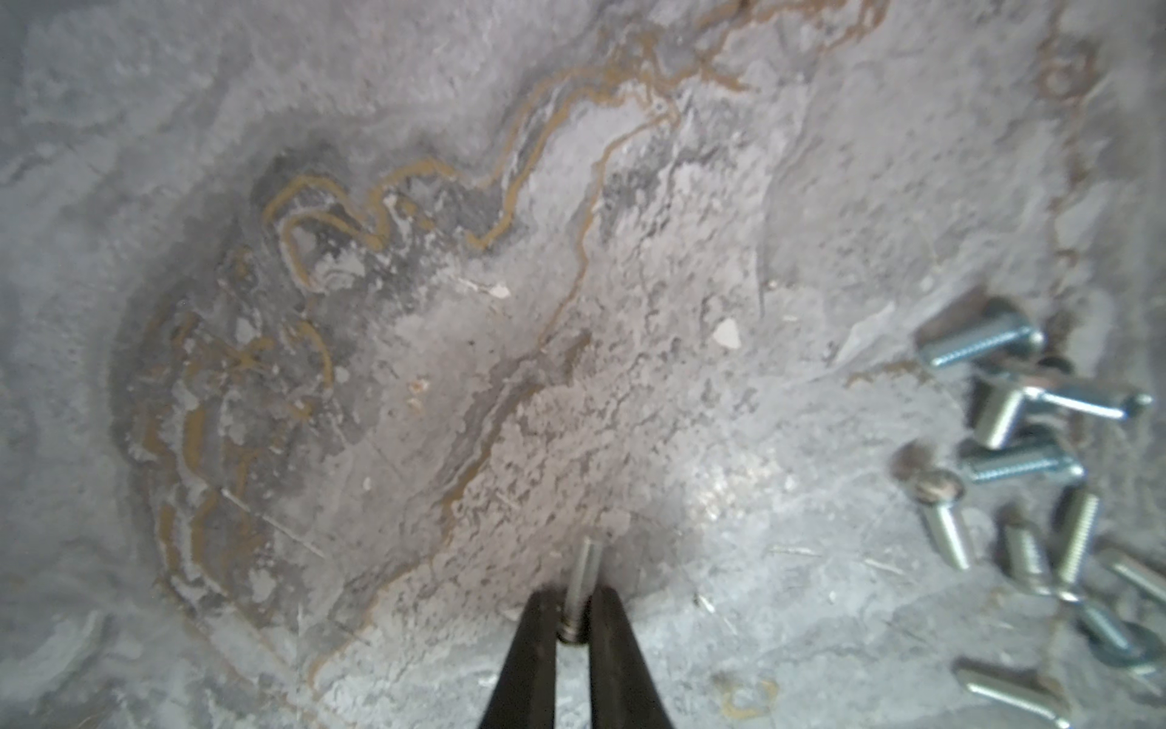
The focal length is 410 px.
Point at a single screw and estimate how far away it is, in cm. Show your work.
Pixel: (583, 568)
Opposite edges: (566, 642), (593, 539)
Apparent span = sqrt((593 - 566)^2 + (642 - 539)^2) = 106 px
True span: about 2.3 cm
Distance from the camera = focal length * true span / apparent span = 410 * 2.3 / 106 = 8.9 cm
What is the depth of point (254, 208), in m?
0.072
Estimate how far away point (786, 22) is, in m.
0.065
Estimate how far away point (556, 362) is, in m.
0.078
